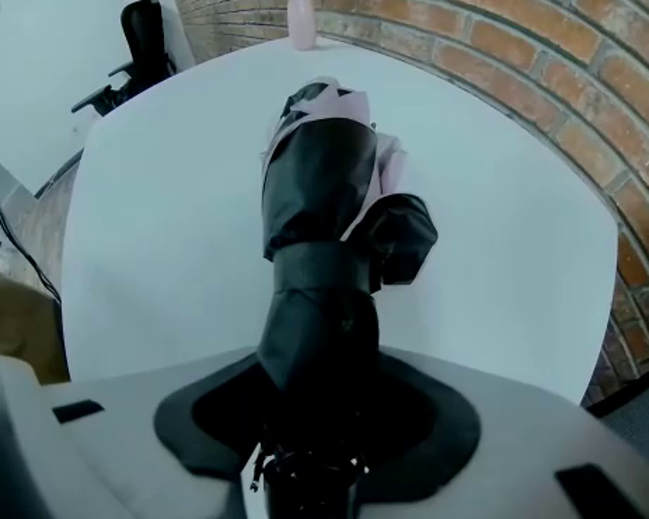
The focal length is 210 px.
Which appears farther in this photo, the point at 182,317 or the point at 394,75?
the point at 394,75

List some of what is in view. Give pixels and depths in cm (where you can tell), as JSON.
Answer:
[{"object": "white round table", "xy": [496, 244], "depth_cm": 14.7}, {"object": "folded umbrella", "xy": [318, 202], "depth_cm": 9.4}, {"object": "brick wall", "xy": [538, 21]}, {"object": "black office chair", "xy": [145, 37]}]

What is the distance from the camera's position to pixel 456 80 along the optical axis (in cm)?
24.9

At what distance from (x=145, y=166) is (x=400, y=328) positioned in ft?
1.02

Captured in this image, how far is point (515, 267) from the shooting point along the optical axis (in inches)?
5.48

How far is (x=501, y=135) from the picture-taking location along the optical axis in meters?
0.20

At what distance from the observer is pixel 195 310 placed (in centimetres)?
13.3

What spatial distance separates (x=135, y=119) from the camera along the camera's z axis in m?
0.24

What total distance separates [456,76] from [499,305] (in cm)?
36.3

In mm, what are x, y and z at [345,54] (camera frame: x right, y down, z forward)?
(44, -395, 302)

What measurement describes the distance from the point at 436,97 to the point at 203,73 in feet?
1.43

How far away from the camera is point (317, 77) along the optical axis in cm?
25.4

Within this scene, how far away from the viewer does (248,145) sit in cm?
19.4

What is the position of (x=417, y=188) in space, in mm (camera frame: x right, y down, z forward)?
(81, -60, 169)

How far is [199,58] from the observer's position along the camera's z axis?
120.0 centimetres

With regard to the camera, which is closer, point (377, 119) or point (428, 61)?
point (377, 119)

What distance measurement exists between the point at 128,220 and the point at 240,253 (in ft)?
0.46

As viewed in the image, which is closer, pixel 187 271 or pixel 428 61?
pixel 187 271
